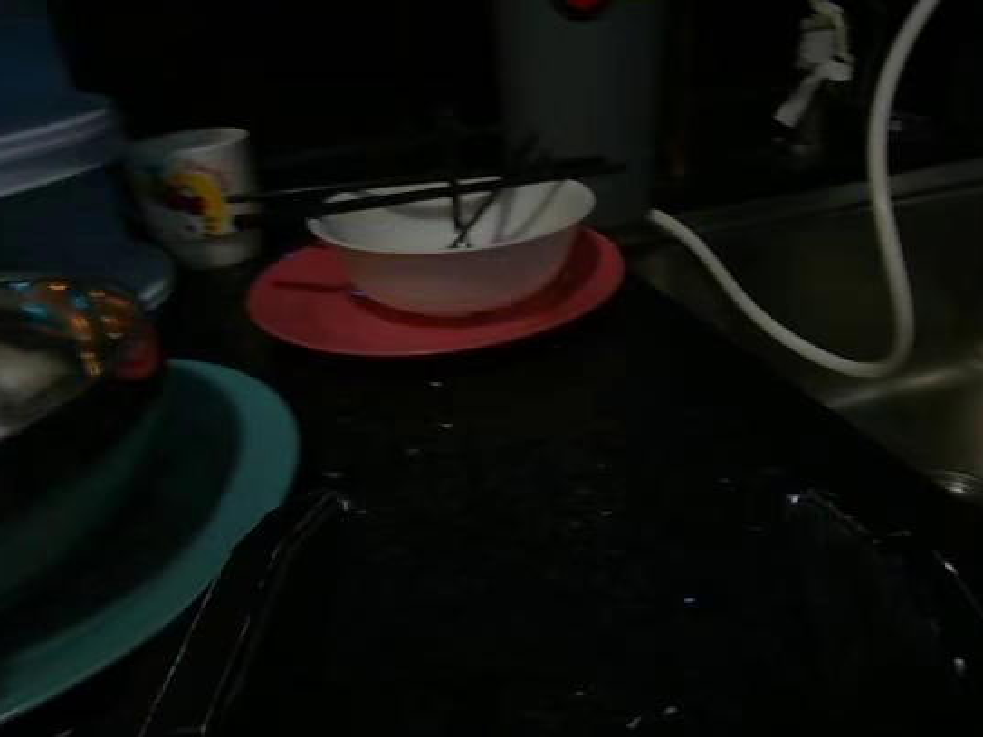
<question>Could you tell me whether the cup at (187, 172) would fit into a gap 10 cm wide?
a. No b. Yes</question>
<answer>b</answer>
